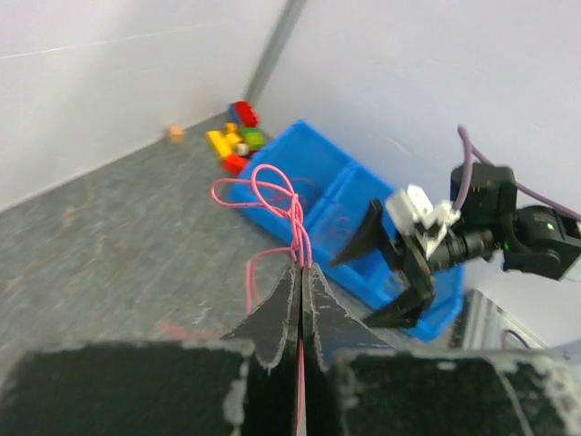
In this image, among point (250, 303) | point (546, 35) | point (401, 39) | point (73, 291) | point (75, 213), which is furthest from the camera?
point (401, 39)

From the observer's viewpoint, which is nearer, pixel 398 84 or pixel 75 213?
pixel 75 213

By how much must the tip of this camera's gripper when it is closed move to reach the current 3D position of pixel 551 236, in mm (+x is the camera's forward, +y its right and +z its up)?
(266, 283, -1)

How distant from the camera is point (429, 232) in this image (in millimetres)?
398

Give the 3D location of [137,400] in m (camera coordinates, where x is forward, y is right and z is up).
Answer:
(0.032, -0.012, -0.015)

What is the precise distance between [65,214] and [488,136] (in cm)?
76.8

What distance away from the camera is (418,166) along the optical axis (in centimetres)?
86.4

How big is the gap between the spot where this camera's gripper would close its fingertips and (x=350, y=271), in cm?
57.2

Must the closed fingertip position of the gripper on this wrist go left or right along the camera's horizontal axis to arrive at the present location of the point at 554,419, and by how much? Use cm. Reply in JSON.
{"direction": "right", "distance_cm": 1.6}

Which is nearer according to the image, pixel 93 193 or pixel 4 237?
pixel 4 237

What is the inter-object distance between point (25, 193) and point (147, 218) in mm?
170

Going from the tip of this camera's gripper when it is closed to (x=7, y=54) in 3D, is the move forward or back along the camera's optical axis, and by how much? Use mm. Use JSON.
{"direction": "forward", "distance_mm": 267}

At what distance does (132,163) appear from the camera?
71.2 cm

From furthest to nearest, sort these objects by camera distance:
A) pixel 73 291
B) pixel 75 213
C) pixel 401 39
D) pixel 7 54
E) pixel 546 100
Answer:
pixel 401 39, pixel 546 100, pixel 75 213, pixel 73 291, pixel 7 54

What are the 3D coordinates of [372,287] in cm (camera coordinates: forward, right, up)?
(70.1, 14.9, -12.5)

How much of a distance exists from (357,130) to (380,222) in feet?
1.506

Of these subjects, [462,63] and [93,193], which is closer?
[93,193]

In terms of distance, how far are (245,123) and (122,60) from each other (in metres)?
0.325

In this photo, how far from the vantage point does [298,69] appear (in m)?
0.894

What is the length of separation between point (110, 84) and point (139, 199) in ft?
0.625

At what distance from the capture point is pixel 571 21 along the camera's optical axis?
0.620 meters

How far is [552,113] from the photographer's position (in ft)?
2.269

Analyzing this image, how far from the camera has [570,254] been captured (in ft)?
1.374

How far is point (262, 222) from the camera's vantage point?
72.6cm

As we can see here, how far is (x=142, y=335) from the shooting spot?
1.760ft

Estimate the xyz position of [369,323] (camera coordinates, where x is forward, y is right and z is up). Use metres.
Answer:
(0.085, 0.018, -0.023)

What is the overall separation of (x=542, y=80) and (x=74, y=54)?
74.1 centimetres
